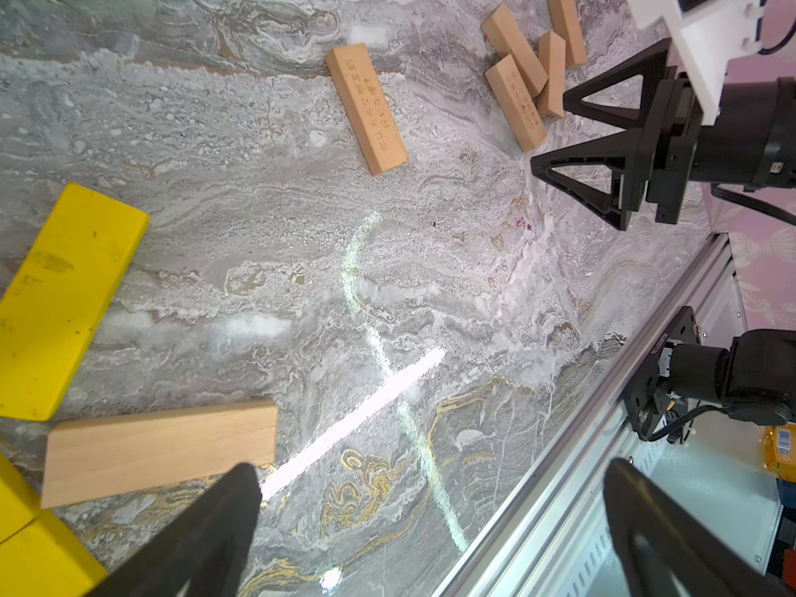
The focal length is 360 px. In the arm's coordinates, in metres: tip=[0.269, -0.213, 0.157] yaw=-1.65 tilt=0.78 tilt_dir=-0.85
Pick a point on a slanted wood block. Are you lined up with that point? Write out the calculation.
Slanted wood block: pixel (158, 446)
Going straight down, the gripper lands at: (295, 377)
Error right in the picture ≈ -0.065 m
Error up in the picture ≈ -0.020 m
Picture right, in the arm's axes = (cos(yaw), sin(yaw)) = (cos(-1.65), sin(-1.65)) = (-0.079, -0.997)
Picture up, in the arm's axes = (-sin(yaw), cos(yaw)) = (0.997, -0.079)
Move = error right × picture right + error up × picture up = -0.065 × (-0.079, -0.997) + (-0.020) × (0.997, -0.079) = (-0.015, 0.066) m
New position = tip + move = (0.269, -0.213) + (-0.015, 0.066) = (0.254, -0.147) m
Length of the move = √((-0.015)² + 0.066²) = 0.068 m
Lined up (within 0.02 m)? 0.068 ≥ 0.02, so no
